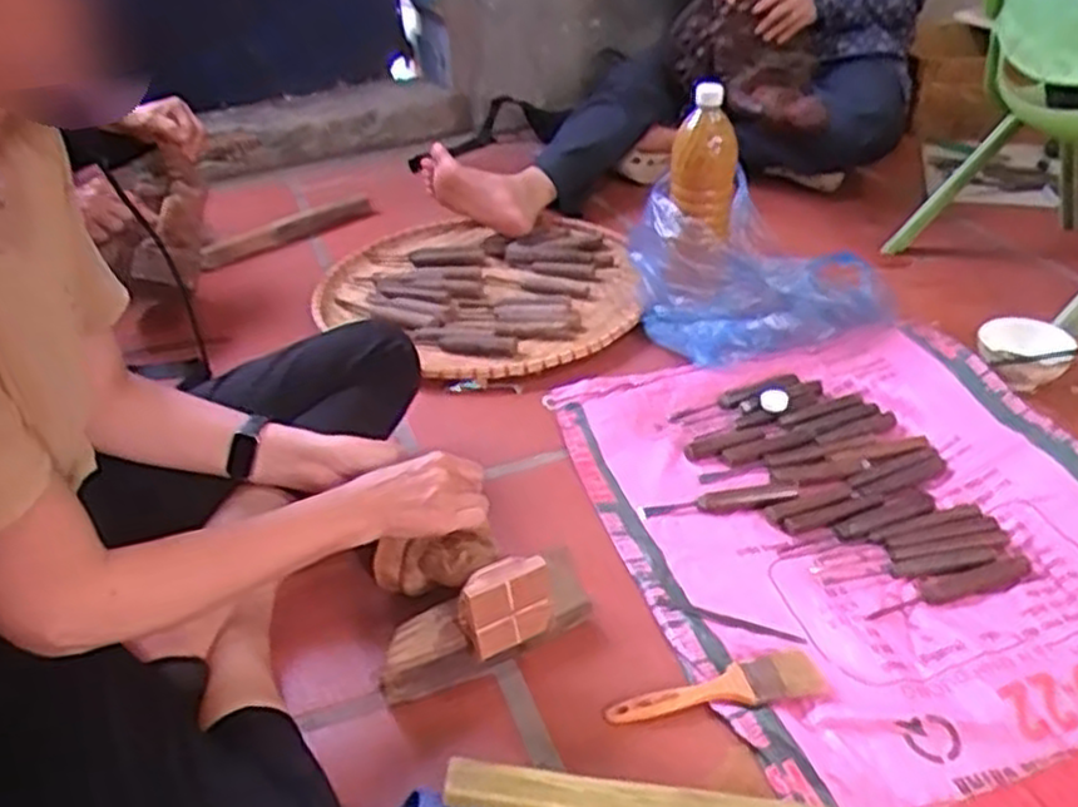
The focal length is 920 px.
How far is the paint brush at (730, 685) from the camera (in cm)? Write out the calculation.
Edge pixels: (603, 714), (826, 680)
True span across the view ≈ 19.0 cm
Apparent span = √((826 - 603)² + (714 - 680)²) = 226 px
Depth = focal length × true span / apparent span = 920 × 19.0 / 226 = 77.3 cm
